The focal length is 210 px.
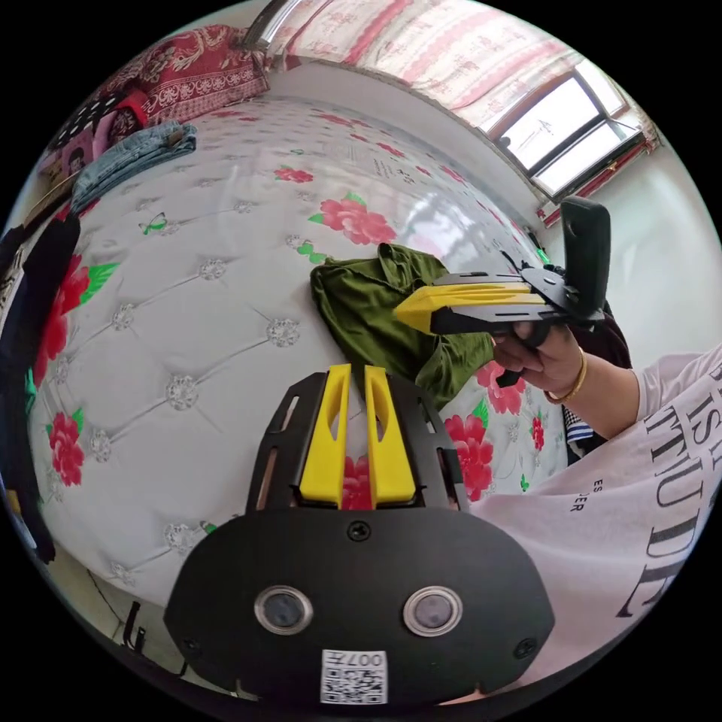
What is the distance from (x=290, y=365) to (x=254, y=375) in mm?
39

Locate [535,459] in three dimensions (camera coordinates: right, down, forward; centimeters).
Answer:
(37.8, 20.5, 34.9)

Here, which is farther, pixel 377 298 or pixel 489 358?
pixel 489 358

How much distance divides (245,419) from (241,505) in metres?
0.08

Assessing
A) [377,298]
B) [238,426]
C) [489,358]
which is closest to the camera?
[238,426]

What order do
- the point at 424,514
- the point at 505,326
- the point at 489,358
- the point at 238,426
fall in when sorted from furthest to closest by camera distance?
the point at 489,358 → the point at 238,426 → the point at 505,326 → the point at 424,514

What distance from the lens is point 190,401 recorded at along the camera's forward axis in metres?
0.16

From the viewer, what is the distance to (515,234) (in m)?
1.10

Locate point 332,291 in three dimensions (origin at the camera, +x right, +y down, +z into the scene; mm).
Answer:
(-38, -91, 245)

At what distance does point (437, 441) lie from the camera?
7.7 cm

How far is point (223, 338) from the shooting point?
19.0 cm

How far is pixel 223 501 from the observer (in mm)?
143

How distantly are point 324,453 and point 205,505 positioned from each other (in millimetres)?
171

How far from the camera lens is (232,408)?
0.17 meters

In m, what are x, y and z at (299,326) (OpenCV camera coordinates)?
(-0.073, -0.045, 0.231)

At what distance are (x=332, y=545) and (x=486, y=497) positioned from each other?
341 mm

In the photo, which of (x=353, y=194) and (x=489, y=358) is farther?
(x=353, y=194)

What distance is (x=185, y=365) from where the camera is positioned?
0.17 metres

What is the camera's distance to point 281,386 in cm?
20.2

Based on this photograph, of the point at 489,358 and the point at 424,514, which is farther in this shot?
the point at 489,358

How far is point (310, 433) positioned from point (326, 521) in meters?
0.04

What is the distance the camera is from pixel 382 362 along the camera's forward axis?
9.84 inches

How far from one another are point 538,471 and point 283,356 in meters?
0.55
